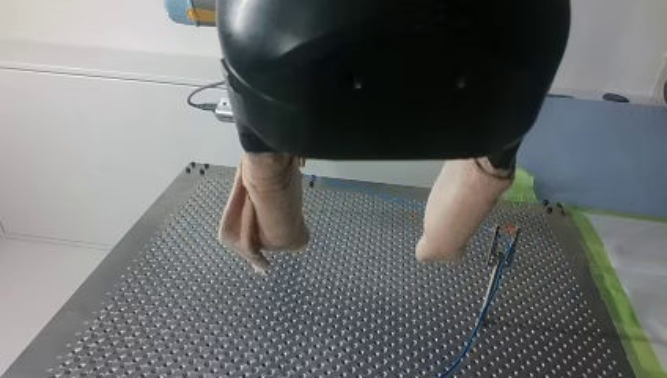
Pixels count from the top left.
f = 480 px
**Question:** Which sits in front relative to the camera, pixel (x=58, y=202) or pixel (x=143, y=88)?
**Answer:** Pixel (x=143, y=88) sits closer.

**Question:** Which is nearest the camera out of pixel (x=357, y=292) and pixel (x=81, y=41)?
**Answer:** It's pixel (x=357, y=292).

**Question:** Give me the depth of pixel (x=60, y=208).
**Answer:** That's 1.76 m.

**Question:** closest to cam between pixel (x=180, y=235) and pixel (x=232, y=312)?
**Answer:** Pixel (x=232, y=312), I think.

